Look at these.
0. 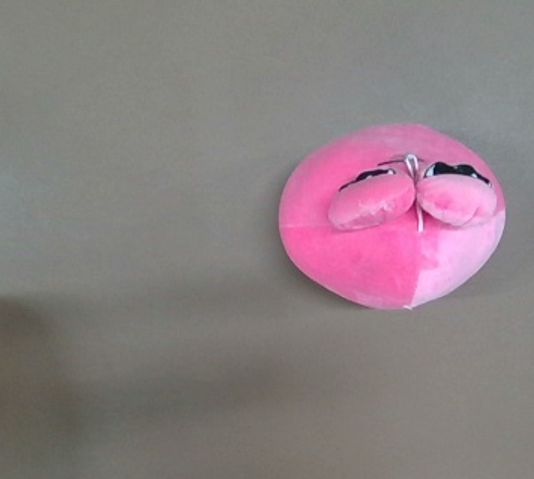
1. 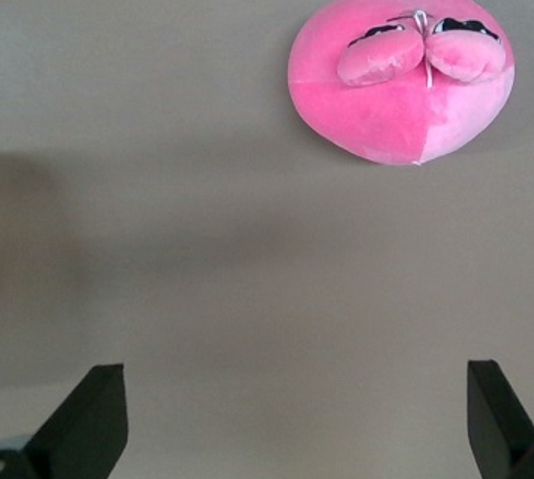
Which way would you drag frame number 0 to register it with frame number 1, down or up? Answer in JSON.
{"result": "up"}
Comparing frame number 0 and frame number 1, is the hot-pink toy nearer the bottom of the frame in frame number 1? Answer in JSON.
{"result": "no"}
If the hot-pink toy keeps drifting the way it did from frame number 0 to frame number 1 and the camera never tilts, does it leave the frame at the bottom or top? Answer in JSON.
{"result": "top"}
